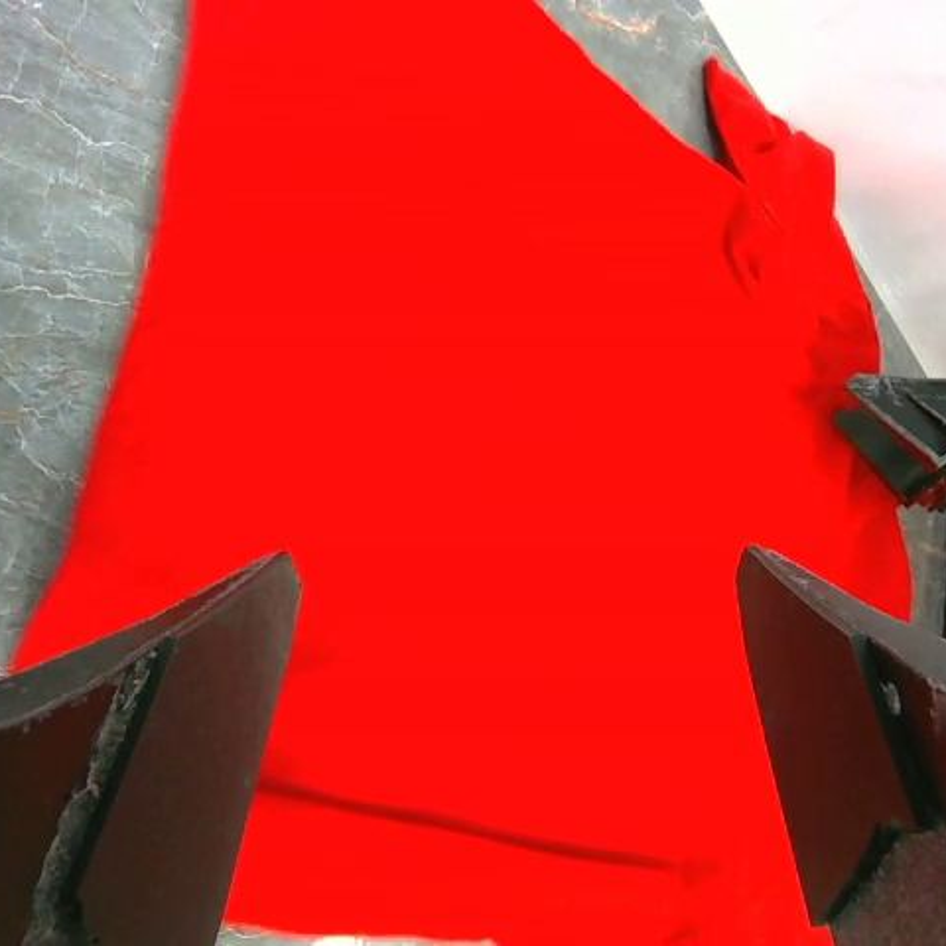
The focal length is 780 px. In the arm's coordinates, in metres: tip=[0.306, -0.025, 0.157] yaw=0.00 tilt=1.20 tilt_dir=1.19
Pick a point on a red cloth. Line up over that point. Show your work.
Red cloth: at (501, 355)
Where the gripper would land: (214, 588)
Gap right in the image ≈ 0.122 m
Gap up in the image ≈ 0.106 m
Image right, in the arm's axes = (cos(yaw), sin(yaw)) = (cos(0.00), sin(0.00)) = (1.000, 0.000)
Image up, in the arm's axes = (-sin(yaw), cos(yaw)) = (0.000, 1.000)
Move = gap right · image right + gap up · image up = 0.122 · (1.000, 0.000) + 0.106 · (0.000, 1.000) = (0.122, 0.106) m
Target = tip + move = (0.306, -0.025) + (0.122, 0.106) = (0.428, 0.081) m
Length of the move = √(0.122² + 0.106²) = 0.162 m
Lined up already (within 0.02 m)? 0.162 ≥ 0.02, so no
